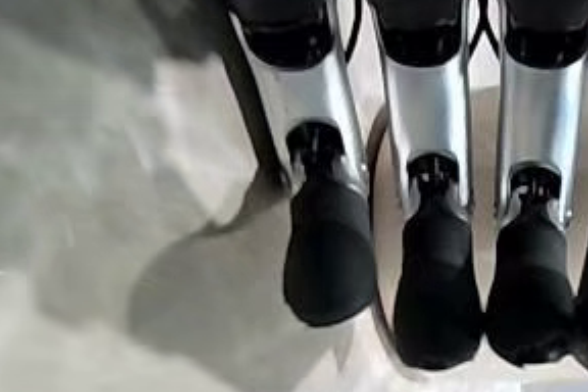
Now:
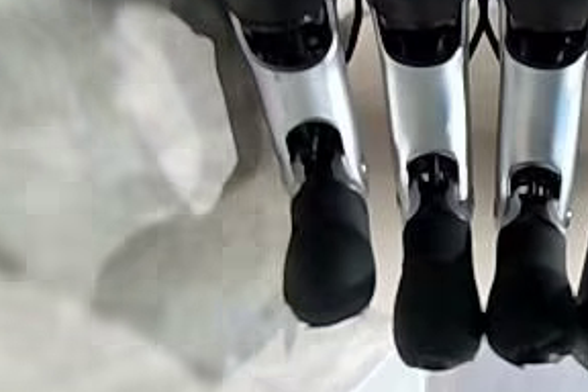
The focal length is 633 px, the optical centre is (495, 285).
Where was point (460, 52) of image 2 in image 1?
on the gripper
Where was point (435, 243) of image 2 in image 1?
on the gripper
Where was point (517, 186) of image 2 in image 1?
moved
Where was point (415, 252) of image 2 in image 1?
on the gripper
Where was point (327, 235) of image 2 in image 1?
on the gripper
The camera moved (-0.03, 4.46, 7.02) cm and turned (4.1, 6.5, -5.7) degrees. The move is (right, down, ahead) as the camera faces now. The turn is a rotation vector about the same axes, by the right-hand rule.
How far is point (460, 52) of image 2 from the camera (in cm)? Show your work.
Match in image 1: it moves with the camera, so can't triangulate
Depth by eye ~ 12.7 cm
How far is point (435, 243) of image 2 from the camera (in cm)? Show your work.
Match in image 1: it moves with the camera, so can't triangulate
Depth by eye ~ 12.9 cm
